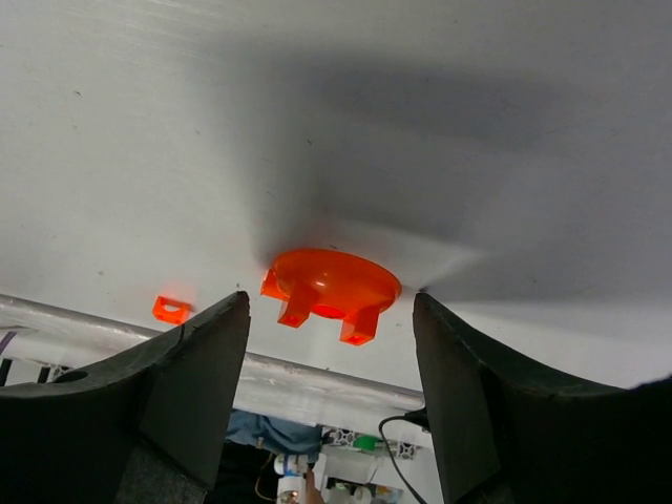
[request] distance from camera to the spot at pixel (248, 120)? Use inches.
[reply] From where the picture was taken, the spot at pixel (248, 120) is about 3.3 in away.
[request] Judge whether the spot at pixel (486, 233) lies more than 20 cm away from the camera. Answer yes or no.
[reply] no
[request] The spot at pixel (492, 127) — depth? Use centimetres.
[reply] The distance between the lens and the spot at pixel (492, 127) is 7.2 cm.
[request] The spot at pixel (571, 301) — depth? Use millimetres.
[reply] From the viewpoint of this photo, the spot at pixel (571, 301) is 127 mm away.
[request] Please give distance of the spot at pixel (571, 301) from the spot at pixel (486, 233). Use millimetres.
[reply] Straight-line distance, the spot at pixel (571, 301) to the spot at pixel (486, 233): 47 mm.
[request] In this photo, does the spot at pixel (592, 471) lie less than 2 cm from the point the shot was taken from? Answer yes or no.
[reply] no
